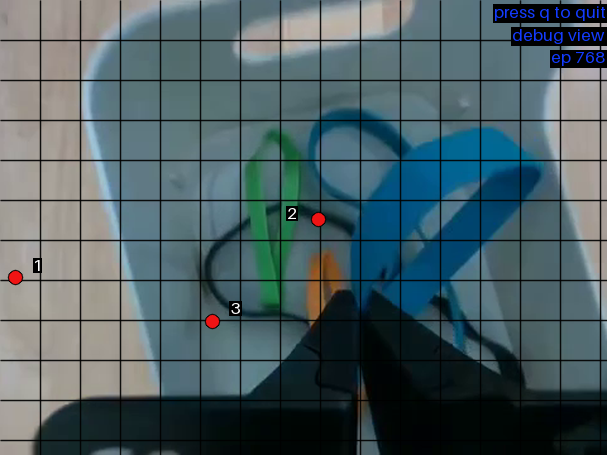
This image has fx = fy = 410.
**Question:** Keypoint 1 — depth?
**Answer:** 16.3 cm

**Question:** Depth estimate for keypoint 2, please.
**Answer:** 17.6 cm

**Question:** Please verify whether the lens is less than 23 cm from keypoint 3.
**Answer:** Yes

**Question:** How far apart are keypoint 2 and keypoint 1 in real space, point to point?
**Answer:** 12.3 cm

